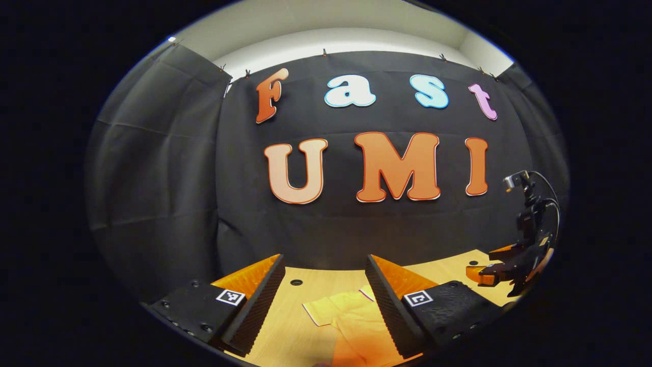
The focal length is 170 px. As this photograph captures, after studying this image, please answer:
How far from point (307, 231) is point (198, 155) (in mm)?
737

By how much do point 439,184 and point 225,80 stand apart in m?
1.550

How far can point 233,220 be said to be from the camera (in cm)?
76.9

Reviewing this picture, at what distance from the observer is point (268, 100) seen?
32.45 inches

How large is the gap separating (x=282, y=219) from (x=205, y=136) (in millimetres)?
698

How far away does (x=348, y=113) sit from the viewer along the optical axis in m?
0.726

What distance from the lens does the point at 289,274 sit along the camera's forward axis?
0.717 meters

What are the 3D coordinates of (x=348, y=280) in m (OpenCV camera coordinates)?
(0.107, 0.498, 0.645)

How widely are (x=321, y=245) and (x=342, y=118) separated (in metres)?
0.728

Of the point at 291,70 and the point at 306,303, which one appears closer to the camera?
the point at 306,303

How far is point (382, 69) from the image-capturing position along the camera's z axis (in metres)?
0.653

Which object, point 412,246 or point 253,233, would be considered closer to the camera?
point 412,246

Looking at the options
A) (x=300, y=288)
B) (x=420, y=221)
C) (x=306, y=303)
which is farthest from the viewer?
(x=420, y=221)

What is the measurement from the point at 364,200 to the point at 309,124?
0.501 metres

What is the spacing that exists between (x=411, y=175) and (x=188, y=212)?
1.073 m

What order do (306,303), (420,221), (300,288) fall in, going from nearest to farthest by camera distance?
(306,303), (300,288), (420,221)

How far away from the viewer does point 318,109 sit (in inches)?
29.85

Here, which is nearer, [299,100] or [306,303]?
[306,303]

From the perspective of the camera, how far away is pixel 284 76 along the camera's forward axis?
2.591 ft

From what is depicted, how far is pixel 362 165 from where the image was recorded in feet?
2.373

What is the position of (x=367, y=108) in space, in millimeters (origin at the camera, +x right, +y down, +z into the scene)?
(206, -437, 704)

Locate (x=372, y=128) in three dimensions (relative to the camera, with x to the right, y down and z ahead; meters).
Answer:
(0.221, -0.311, 0.705)

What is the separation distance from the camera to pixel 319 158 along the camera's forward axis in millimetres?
762
